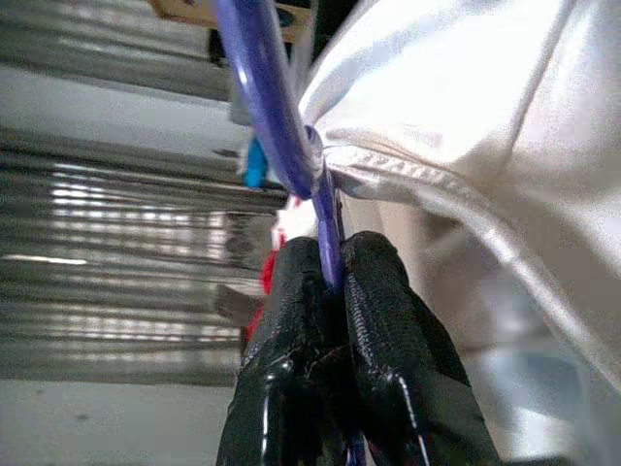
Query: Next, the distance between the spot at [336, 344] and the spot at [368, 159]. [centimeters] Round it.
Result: 4
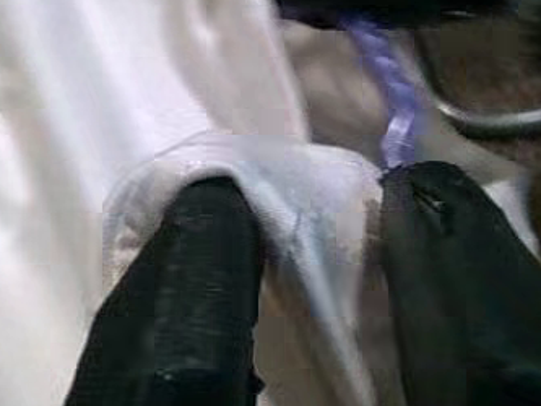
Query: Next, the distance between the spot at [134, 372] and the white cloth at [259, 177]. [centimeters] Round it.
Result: 3
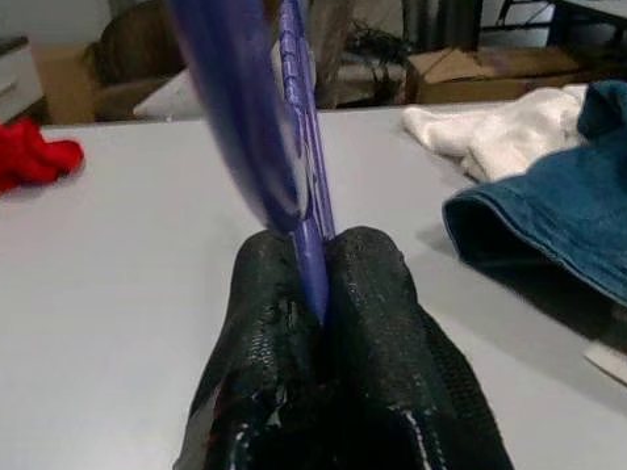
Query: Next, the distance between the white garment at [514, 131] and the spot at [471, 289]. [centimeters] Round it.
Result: 24
